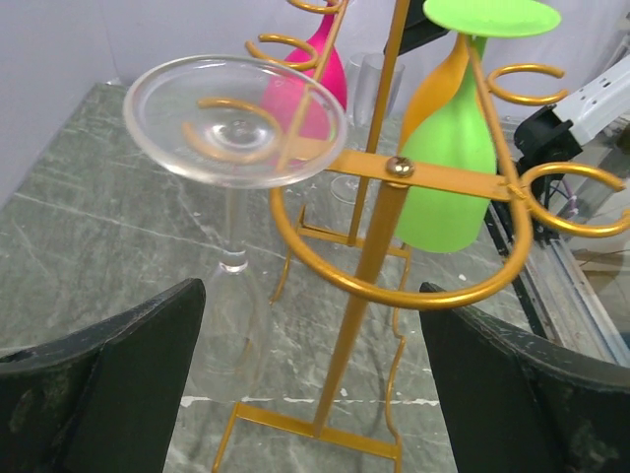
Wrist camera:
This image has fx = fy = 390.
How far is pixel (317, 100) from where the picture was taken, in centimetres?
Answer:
13.5 centimetres.
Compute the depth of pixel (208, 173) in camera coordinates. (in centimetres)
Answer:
10.1 centimetres.
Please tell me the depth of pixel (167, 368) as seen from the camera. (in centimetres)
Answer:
11.4 centimetres.
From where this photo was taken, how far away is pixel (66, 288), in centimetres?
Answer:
44.7 centimetres.
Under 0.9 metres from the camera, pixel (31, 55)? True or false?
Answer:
True.
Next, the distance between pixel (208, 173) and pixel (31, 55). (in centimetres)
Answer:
63.8 centimetres.
